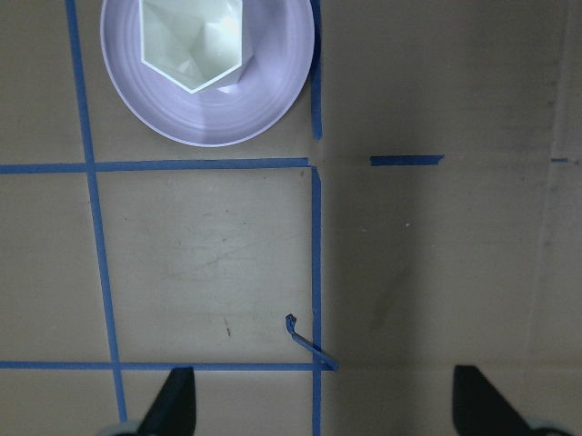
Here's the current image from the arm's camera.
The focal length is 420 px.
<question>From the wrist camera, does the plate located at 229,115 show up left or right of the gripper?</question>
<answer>Left.</answer>
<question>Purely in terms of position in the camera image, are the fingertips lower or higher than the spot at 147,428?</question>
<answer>Higher.</answer>
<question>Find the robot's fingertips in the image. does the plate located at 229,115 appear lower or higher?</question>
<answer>Higher.</answer>
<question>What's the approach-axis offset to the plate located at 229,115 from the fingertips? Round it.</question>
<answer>28 cm.</answer>
